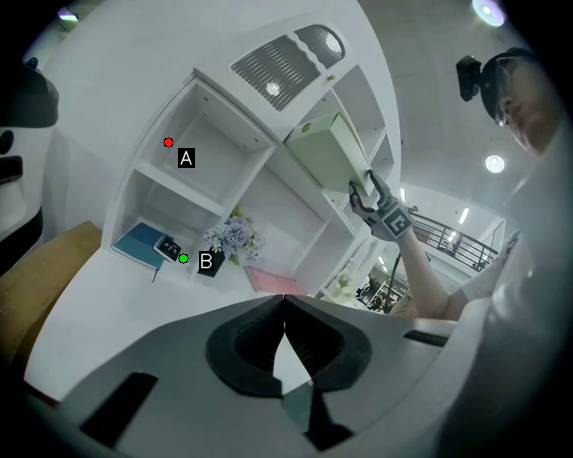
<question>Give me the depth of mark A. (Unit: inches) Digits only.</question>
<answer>11.8</answer>
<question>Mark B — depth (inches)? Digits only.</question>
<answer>16.5</answer>
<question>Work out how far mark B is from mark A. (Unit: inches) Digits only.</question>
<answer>15.4</answer>
